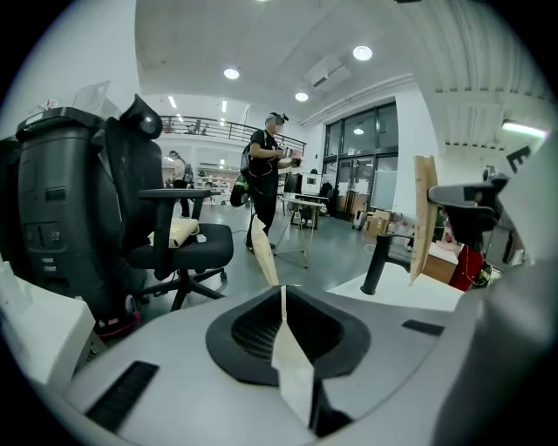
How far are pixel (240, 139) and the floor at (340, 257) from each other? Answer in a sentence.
The straight-line distance between pixel (240, 139) and the floor at (340, 257) is 17.4 feet.
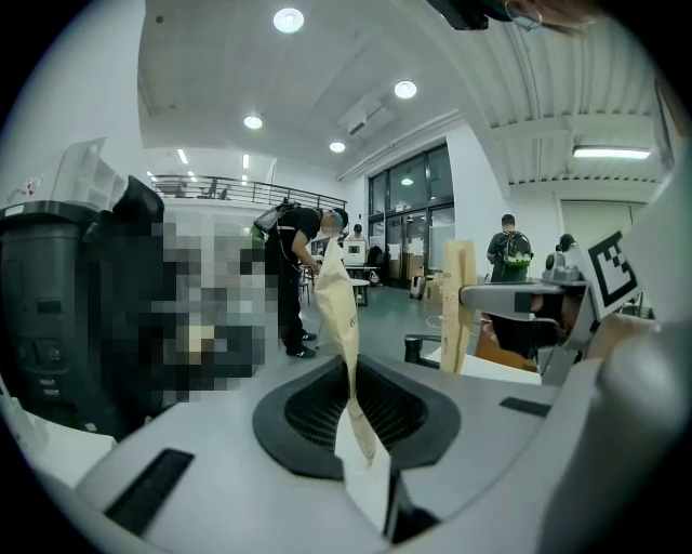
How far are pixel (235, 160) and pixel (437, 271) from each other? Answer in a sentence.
The straight-line distance between pixel (235, 160) and pixel (437, 271) is 23.2 feet.
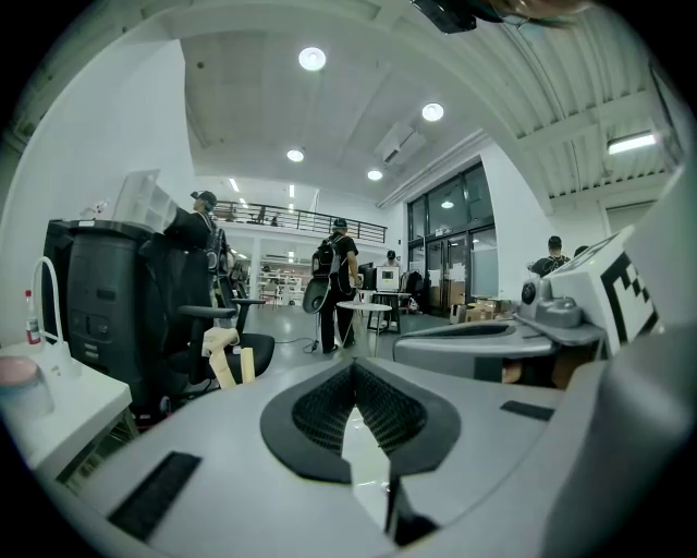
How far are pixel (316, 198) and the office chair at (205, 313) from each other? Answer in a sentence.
The straight-line distance between pixel (316, 198) and the office chair at (205, 313) is 19.9 feet.
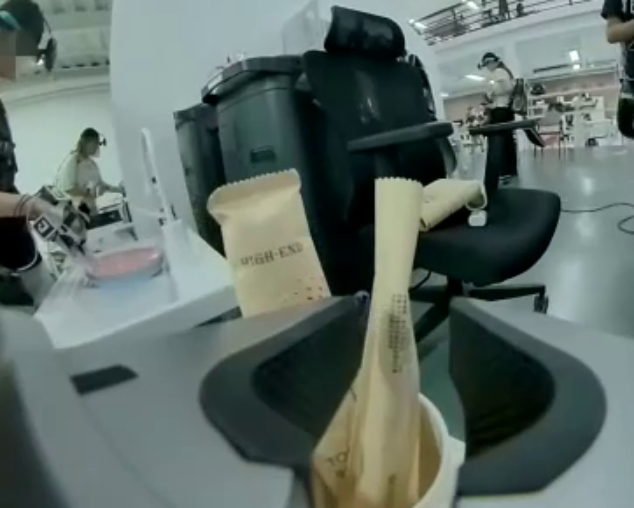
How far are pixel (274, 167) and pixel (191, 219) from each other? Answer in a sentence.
The straight-line distance between pixel (274, 167) and pixel (191, 219) is 1.5 feet.
